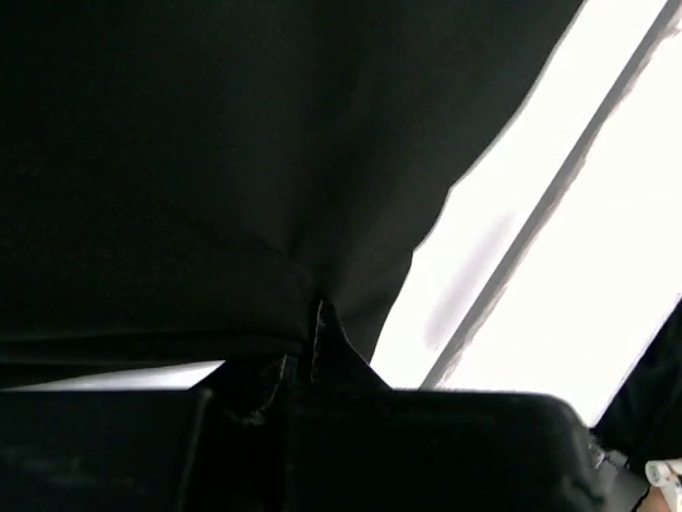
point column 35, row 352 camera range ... 4.7 inches
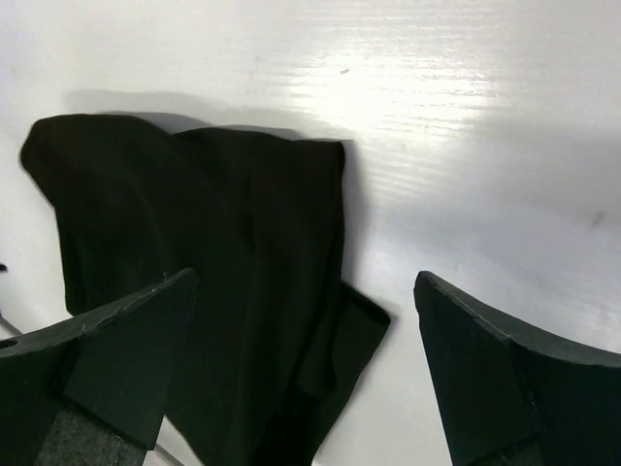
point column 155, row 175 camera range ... 10.4 inches
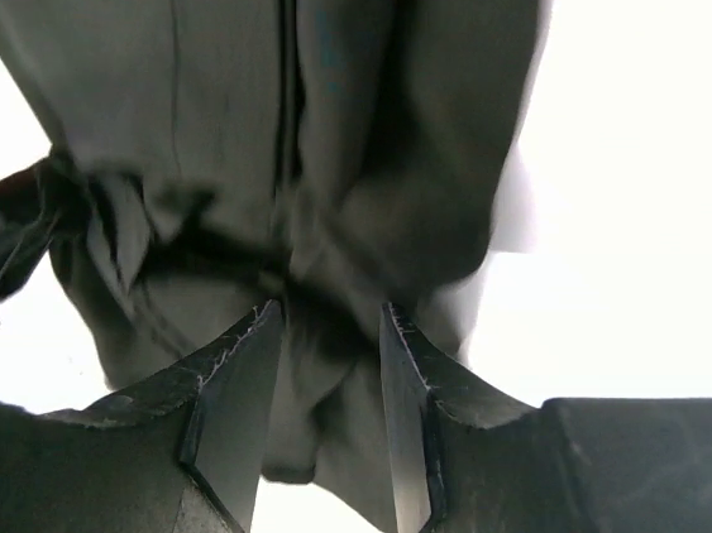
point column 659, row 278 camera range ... 4.9 inches
